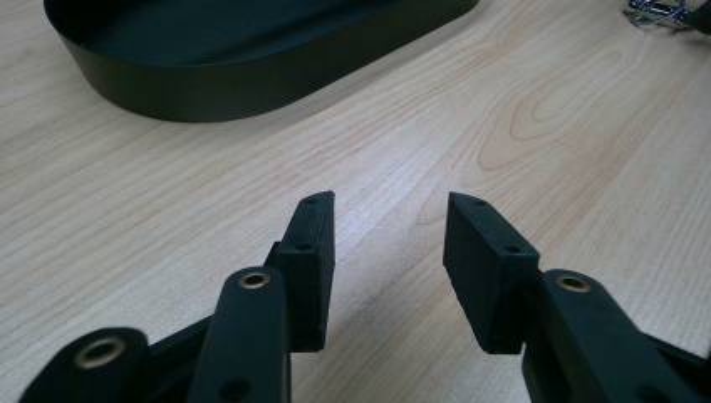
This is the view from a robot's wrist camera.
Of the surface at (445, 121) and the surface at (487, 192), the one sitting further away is the surface at (445, 121).
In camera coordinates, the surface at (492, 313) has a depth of 3.0 inches.
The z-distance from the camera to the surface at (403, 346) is 4.8 inches.
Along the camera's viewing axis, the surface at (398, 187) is 6.3 inches out.
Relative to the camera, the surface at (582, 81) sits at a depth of 8.5 inches.
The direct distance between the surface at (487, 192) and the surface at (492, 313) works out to 3.8 inches.
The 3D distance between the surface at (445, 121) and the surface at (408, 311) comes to 4.0 inches.
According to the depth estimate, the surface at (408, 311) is 5.1 inches from the camera.
